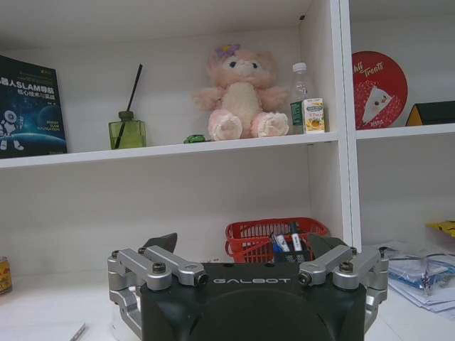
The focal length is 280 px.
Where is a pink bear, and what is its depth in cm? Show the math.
Location: (244, 99)
Edges: (194, 95), (283, 88)
Span in the image = √((283 - 194)² + (95 - 88)²) = 89 px
Actual span ≈ 22.7 cm
Distance from the camera = focal length · actual span / span in the image = 280 · 22.7 / 89 = 71.4 cm
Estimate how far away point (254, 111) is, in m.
0.69
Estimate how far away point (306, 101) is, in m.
0.62
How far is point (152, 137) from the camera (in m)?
0.82
